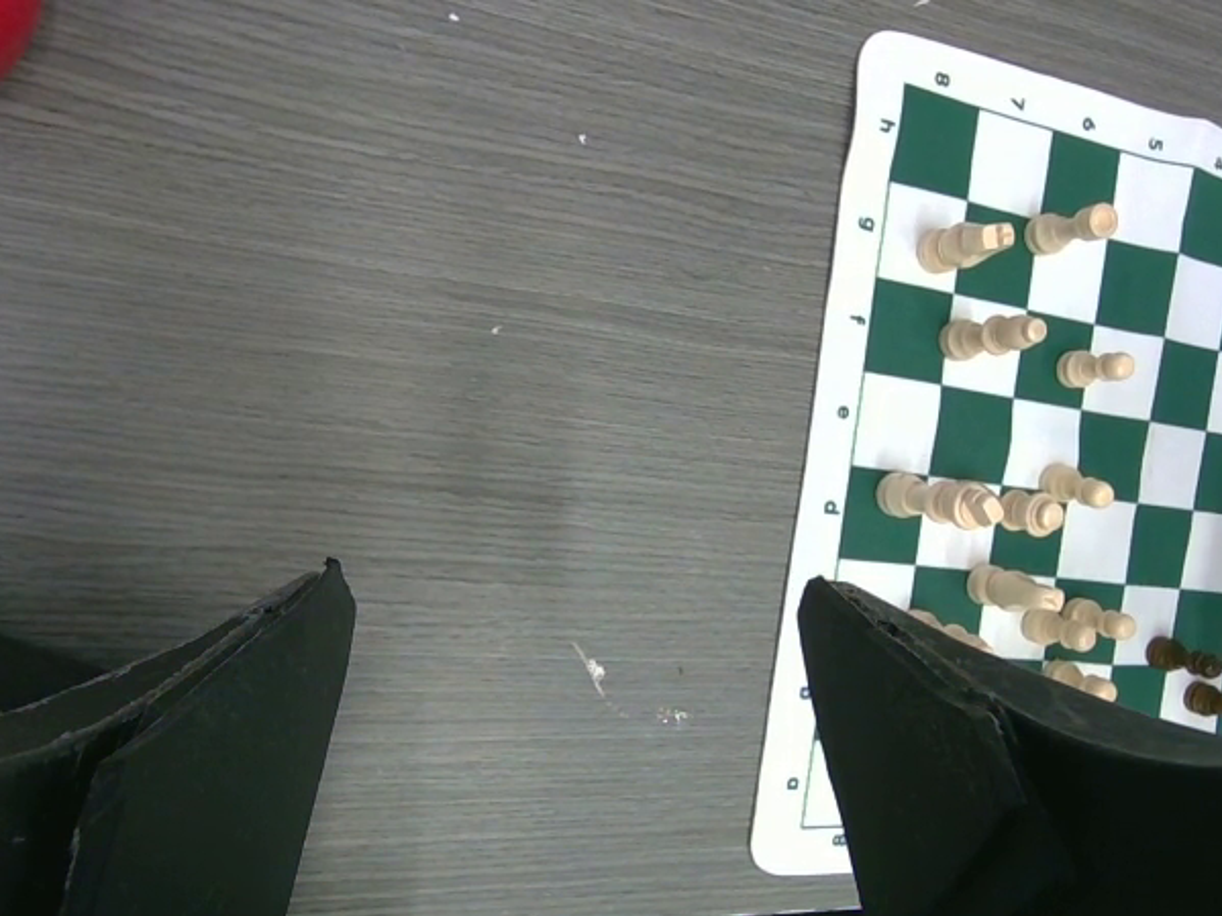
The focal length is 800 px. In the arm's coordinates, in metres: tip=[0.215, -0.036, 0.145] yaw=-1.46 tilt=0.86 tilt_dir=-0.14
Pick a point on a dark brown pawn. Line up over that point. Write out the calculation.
Dark brown pawn: pixel (1163, 653)
Going straight down, the gripper lands at: (479, 526)
Error right in the picture ≈ 0.312 m
Error up in the picture ≈ -0.068 m
Picture right, in the arm's axes = (cos(yaw), sin(yaw)) = (cos(-1.46), sin(-1.46)) = (0.111, -0.994)
Picture up, in the arm's axes = (-sin(yaw), cos(yaw)) = (0.994, 0.111)
Move = error right × picture right + error up × picture up = 0.312 × (0.111, -0.994) + (-0.068) × (0.994, 0.111) = (-0.033, -0.318) m
Goal = tip + move = (0.215, -0.036) + (-0.033, -0.318) = (0.182, -0.354) m
Distance to move = √((-0.033)² + (-0.318)²) = 0.320 m
Lined up before moving (within 0.02 m)? 0.320 ≥ 0.02, so no
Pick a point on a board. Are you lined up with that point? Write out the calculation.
Board: pixel (965, 137)
Going straight down, the gripper lands at: (479, 526)
Error right in the picture ≈ 0.194 m
Error up in the picture ≈ 0.149 m
Picture right, in the arm's axes = (cos(yaw), sin(yaw)) = (cos(-1.46), sin(-1.46)) = (0.111, -0.994)
Picture up, in the arm's axes = (-sin(yaw), cos(yaw)) = (0.994, 0.111)
Move = error right × picture right + error up × picture up = 0.194 × (0.111, -0.994) + 0.149 × (0.994, 0.111) = (0.170, -0.176) m
Goal = tip + move = (0.215, -0.036) + (0.170, -0.176) = (0.385, -0.212) m
Distance to move = √(0.170² + (-0.176)²) = 0.245 m
Lined up (within 0.02 m)? 0.245 ≥ 0.02, so no
